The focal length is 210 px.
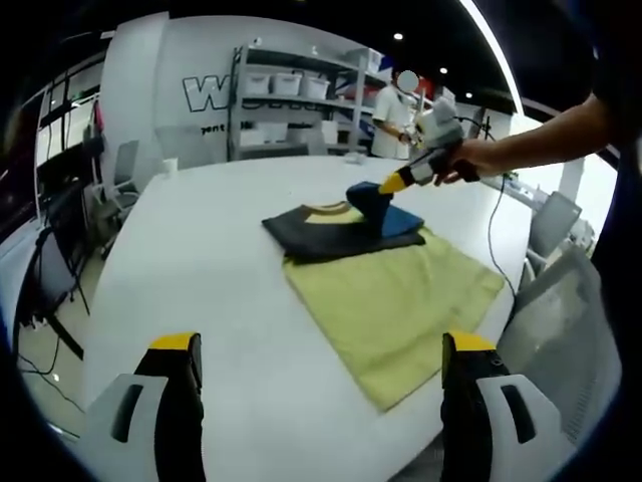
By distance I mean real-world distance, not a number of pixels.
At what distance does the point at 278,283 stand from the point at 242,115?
2678 millimetres

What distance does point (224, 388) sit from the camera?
0.147 metres

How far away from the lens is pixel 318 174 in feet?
2.710

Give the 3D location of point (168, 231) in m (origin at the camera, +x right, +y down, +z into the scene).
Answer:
(-0.331, -0.019, 0.360)

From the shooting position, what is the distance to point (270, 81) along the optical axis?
5.809ft

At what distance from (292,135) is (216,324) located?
254.7 centimetres

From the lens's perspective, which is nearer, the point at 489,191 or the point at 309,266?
the point at 309,266

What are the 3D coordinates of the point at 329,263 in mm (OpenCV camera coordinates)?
(7, 35, 328)

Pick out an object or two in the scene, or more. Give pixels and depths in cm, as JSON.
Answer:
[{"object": "yellow-green template cloth", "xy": [396, 301], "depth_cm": 26.9}, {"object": "folded garment", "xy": [336, 229], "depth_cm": 42.3}]

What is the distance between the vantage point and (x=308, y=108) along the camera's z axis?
264.8cm

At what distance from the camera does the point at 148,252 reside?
0.294m

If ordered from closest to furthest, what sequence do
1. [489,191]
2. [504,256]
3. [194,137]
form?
[504,256], [194,137], [489,191]

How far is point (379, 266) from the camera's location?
334mm

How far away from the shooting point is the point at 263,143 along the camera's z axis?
6.633ft

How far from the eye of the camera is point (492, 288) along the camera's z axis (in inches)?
11.64

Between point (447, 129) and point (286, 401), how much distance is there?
405 millimetres

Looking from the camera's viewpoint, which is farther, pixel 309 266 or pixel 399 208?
pixel 399 208

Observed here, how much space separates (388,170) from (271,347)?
44.29 inches
